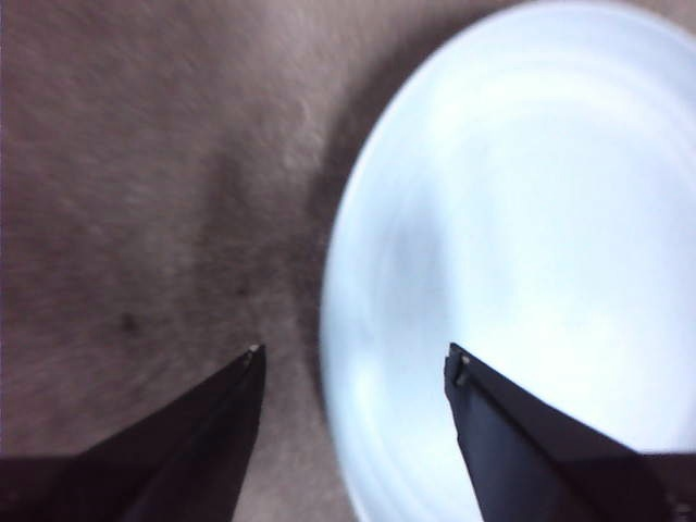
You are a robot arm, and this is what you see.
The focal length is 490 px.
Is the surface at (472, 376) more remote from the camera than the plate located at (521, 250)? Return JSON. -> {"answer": false}
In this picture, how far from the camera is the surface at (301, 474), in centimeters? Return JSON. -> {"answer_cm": 14}
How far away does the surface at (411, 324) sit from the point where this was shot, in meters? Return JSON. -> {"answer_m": 0.15}
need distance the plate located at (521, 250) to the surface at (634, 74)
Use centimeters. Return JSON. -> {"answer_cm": 8}
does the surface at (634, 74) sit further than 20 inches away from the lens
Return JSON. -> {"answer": false}
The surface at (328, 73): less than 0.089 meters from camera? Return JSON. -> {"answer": false}
